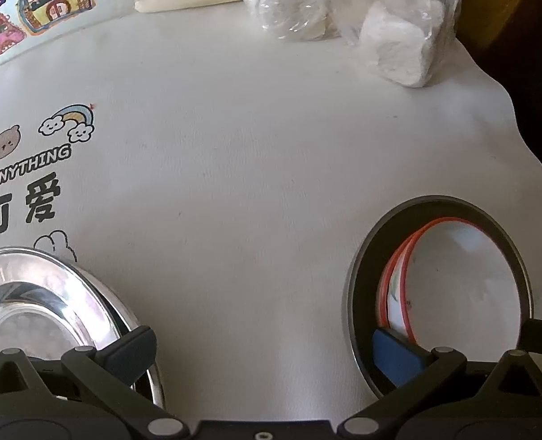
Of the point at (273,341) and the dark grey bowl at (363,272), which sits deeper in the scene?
point at (273,341)
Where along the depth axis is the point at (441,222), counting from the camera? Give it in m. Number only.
0.154
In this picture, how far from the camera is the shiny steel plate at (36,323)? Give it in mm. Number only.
162
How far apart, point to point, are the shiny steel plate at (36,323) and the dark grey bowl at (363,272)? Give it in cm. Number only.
19.4
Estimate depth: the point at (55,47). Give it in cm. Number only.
26.3
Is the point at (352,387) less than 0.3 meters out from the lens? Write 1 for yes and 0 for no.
1
